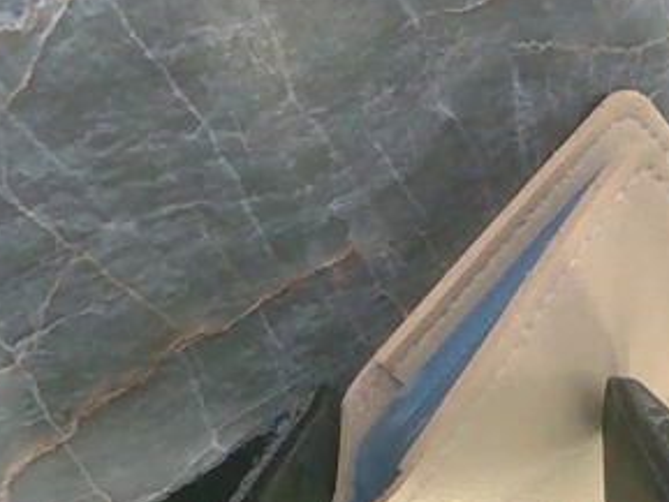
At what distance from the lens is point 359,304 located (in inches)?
5.94

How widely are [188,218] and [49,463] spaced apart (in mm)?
39

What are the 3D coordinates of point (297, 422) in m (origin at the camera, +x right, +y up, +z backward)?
(-0.004, -0.021, -0.125)

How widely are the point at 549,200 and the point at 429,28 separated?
3.2cm

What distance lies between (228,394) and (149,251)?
25mm

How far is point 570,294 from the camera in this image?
139 mm

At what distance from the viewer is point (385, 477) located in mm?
144

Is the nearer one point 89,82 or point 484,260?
point 89,82

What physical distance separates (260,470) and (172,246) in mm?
42

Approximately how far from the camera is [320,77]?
14.0 centimetres

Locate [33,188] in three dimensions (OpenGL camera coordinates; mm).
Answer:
(-37, 8, -133)

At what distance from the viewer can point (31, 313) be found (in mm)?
138

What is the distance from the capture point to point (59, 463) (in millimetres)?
144

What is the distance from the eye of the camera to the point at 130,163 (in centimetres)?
13.6

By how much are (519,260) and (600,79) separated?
0.031 m

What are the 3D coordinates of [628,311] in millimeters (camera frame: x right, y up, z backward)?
(44, -9, -144)

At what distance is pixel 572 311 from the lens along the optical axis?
14.0 cm

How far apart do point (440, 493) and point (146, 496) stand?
0.043 m

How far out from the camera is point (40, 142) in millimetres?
132
